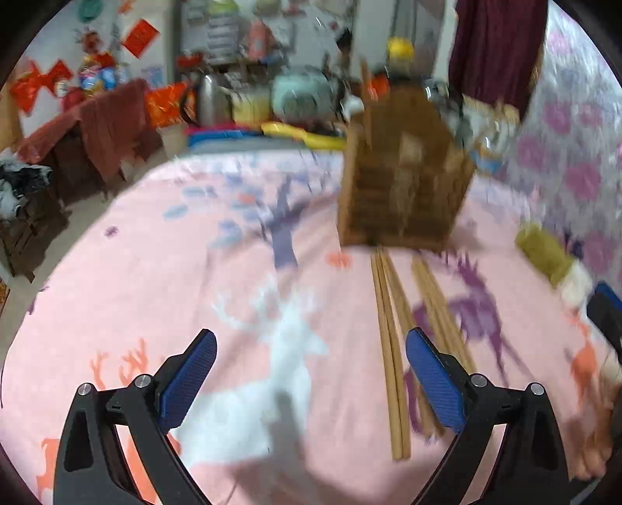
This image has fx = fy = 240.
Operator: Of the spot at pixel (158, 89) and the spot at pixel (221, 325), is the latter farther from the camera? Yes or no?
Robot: no
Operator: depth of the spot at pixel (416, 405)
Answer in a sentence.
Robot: The z-distance from the camera to the spot at pixel (416, 405) is 0.148 m.
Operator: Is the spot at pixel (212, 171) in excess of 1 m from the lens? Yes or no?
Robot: no
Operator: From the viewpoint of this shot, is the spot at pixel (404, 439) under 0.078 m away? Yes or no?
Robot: no
